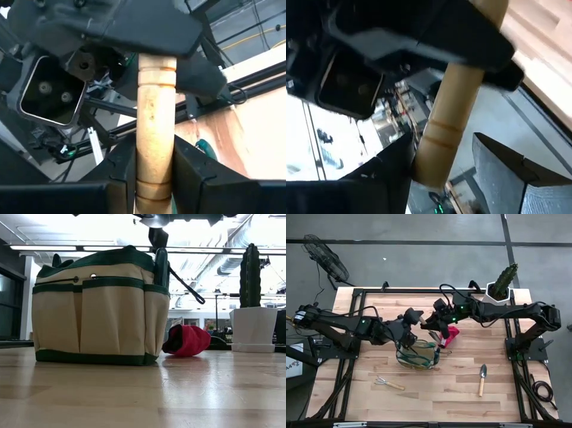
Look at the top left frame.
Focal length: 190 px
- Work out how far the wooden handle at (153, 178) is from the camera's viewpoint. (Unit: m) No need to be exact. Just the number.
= 0.09
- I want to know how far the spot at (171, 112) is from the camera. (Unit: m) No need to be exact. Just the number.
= 0.09
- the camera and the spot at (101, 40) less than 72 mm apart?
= no
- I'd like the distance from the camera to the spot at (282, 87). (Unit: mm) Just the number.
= 484
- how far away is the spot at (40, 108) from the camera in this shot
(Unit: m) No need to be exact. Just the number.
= 0.13
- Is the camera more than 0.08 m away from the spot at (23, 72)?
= yes
